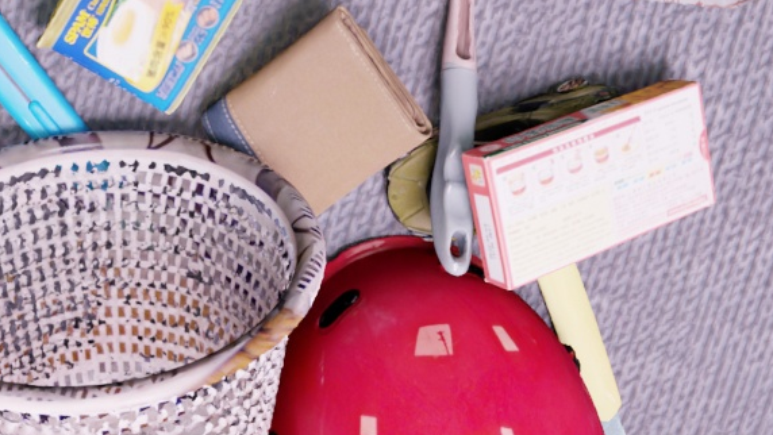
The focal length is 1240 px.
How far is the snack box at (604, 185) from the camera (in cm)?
70.4
